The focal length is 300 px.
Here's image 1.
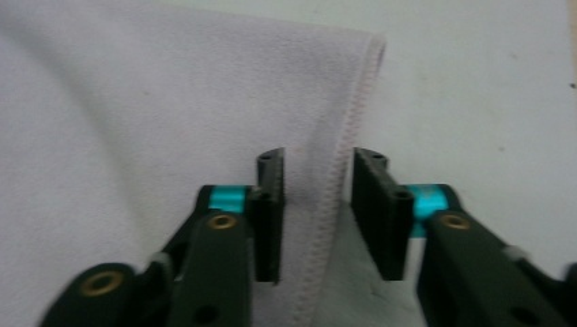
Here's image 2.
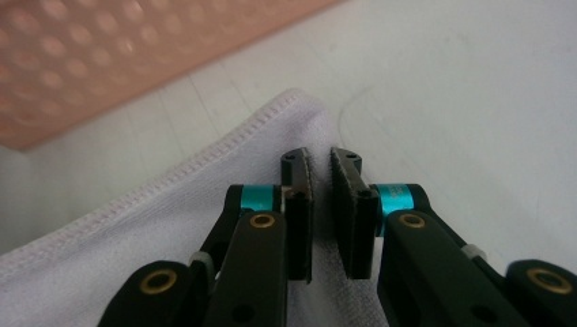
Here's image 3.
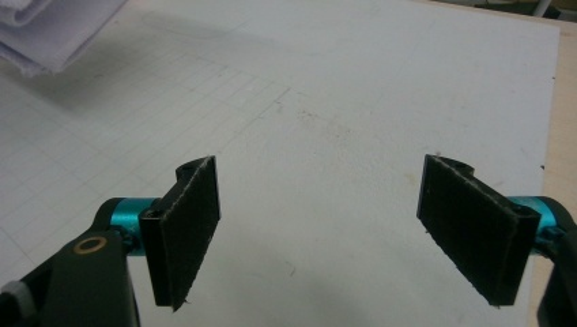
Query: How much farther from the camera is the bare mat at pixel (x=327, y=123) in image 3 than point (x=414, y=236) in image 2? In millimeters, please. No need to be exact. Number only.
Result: 168
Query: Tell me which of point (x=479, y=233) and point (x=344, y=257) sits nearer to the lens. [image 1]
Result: point (x=479, y=233)
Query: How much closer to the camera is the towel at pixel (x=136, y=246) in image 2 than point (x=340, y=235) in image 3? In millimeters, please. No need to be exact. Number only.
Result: 38
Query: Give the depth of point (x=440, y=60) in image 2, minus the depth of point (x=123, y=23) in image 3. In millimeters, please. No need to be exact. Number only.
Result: -206
